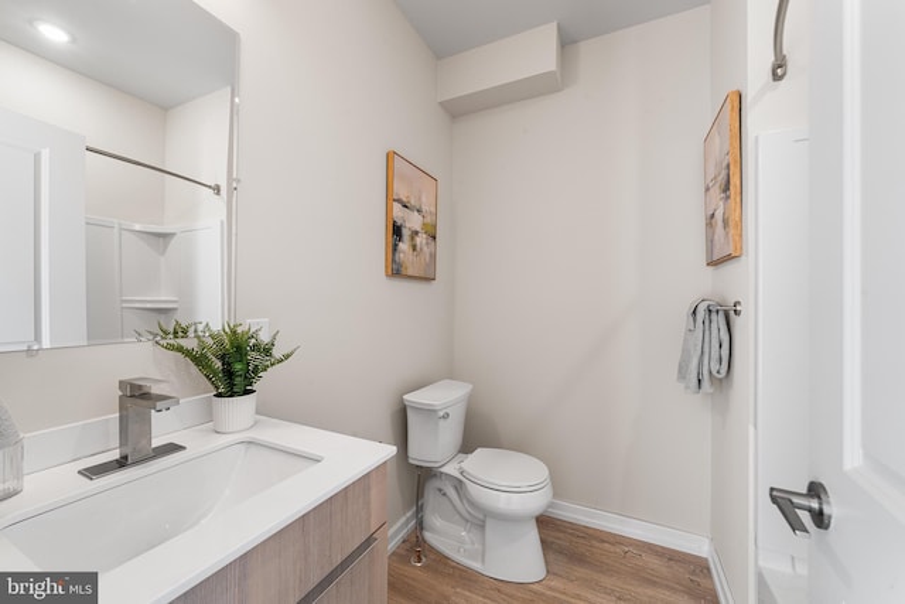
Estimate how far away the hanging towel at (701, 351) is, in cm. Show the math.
Edges: (715, 300), (699, 393)
Actual size ≈ 38.1 cm
Apparent size = √((715 − 699)² + (393 − 300)²) = 94 px
Focal length ≈ 380 px
Depth = focal length × actual size ÷ apparent size = 380 × 38.1 ÷ 94 = 154.0 cm
